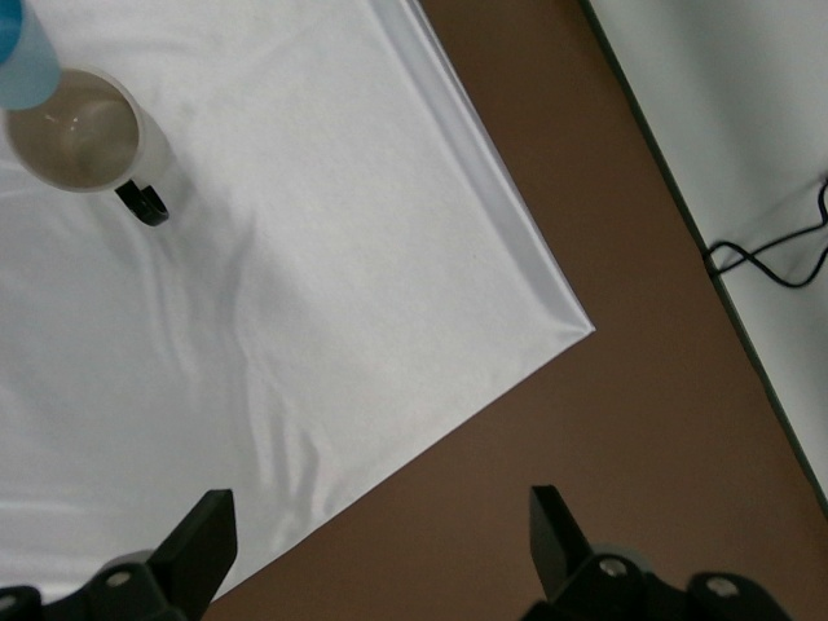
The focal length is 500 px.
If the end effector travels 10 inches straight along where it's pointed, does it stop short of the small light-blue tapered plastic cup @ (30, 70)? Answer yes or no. no
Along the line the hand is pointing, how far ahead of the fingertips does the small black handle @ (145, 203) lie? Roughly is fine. 29 centimetres
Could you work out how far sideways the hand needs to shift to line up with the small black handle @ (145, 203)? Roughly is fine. left 22 centimetres
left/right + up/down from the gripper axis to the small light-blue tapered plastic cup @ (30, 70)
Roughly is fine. left 25 centimetres, up 20 centimetres
